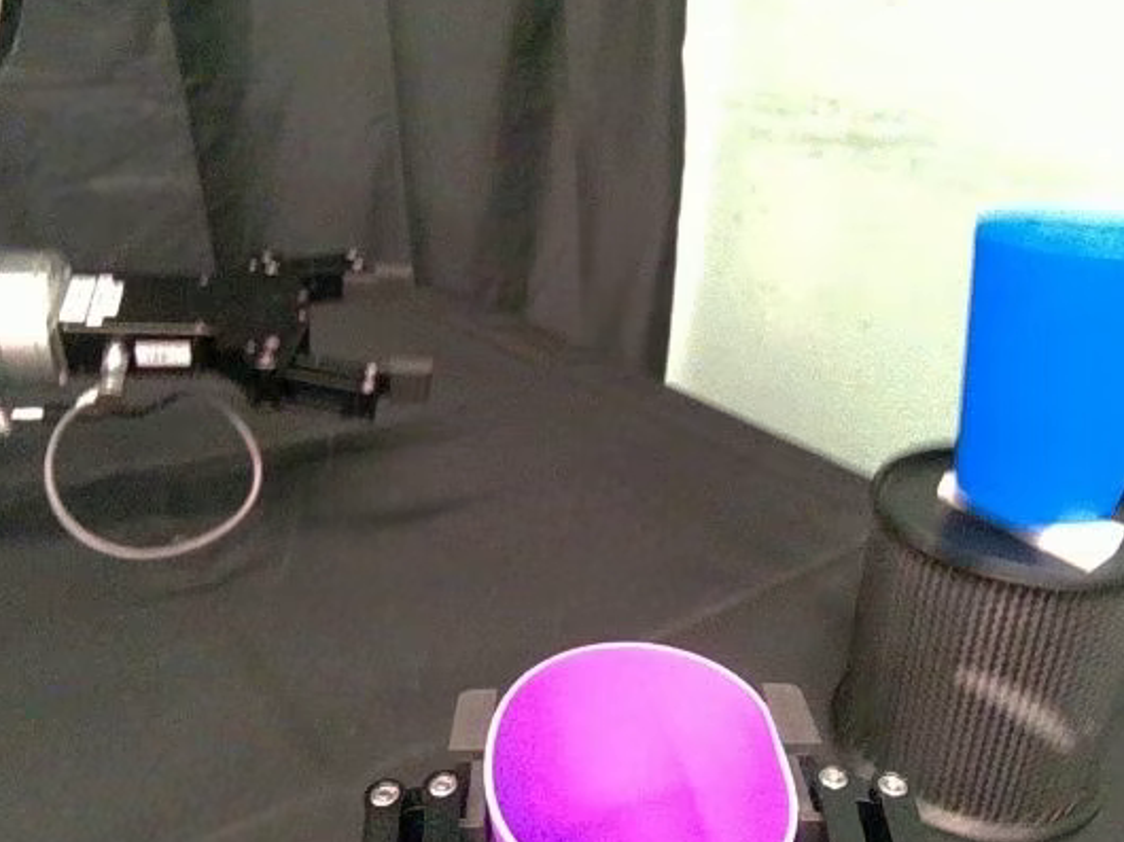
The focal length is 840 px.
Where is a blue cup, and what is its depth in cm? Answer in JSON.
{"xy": [1082, 395], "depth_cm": 21.7}
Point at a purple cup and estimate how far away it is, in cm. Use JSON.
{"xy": [626, 798], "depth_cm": 16.7}
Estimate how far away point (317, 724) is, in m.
0.299
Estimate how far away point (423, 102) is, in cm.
81.0
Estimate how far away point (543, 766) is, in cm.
16.2
